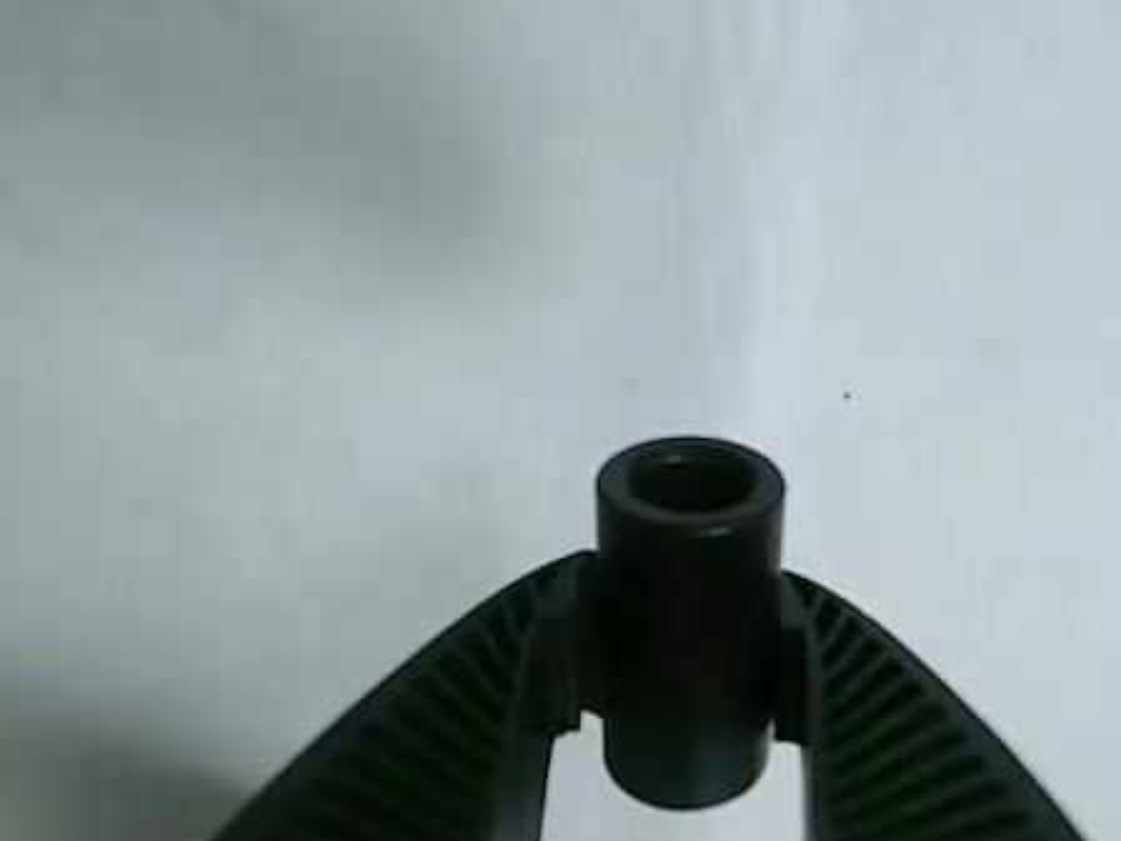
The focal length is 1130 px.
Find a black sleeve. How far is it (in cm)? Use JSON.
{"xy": [694, 616], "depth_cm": 12.4}
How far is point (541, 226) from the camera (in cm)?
18.7
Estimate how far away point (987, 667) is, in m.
0.219
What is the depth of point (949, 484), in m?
0.205
